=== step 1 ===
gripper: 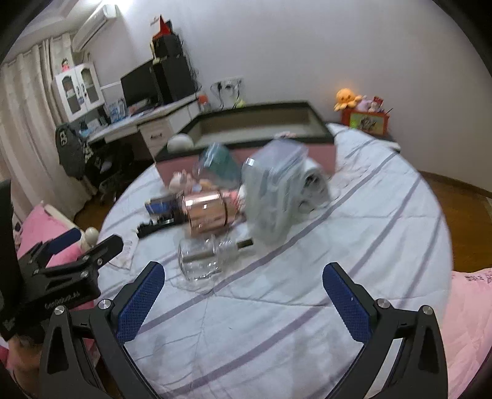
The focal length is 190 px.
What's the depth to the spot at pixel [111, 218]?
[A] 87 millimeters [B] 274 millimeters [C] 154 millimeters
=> [B]
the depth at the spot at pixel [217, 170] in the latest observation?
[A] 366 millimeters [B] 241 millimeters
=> [B]
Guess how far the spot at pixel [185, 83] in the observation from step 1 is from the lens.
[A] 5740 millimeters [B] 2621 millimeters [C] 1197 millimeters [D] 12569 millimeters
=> [C]
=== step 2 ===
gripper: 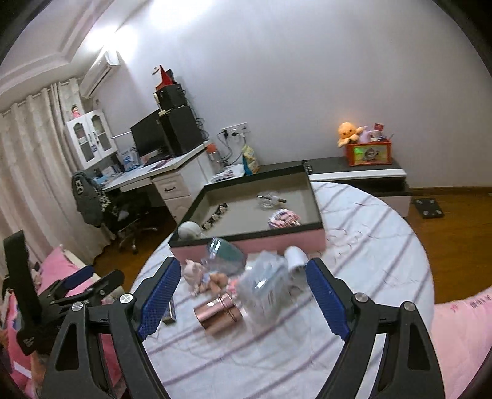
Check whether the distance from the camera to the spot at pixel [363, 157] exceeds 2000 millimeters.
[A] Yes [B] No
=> [B]
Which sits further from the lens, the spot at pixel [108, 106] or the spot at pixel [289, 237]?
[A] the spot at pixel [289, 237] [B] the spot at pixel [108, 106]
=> [B]
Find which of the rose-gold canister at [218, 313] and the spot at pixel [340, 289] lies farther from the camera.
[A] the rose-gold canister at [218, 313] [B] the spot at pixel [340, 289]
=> [A]
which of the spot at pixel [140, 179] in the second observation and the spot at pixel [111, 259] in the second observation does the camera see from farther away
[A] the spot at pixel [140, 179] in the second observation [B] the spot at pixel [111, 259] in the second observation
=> [B]
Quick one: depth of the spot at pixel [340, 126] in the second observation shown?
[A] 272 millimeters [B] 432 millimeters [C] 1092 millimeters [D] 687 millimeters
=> [C]
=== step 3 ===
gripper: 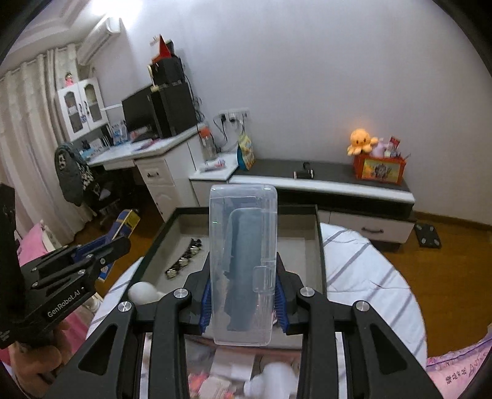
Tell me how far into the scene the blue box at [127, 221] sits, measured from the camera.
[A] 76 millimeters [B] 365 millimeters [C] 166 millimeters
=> [C]
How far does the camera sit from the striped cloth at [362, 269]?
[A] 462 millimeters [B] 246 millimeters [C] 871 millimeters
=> [B]
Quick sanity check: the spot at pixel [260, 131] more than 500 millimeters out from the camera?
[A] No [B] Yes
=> [B]
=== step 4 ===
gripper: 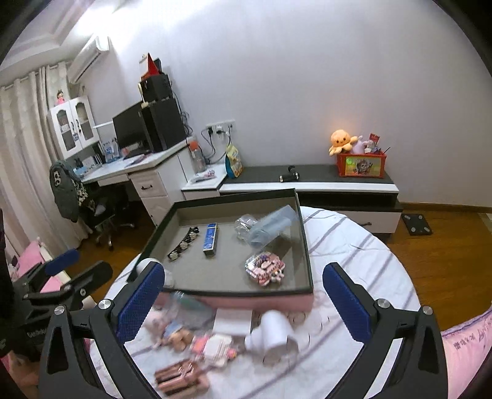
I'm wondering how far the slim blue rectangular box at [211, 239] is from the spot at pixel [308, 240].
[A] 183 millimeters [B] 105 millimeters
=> [A]
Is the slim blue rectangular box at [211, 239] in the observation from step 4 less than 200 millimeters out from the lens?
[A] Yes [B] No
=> [B]
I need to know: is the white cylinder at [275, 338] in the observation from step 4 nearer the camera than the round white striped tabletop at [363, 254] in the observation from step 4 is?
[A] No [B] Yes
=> [B]
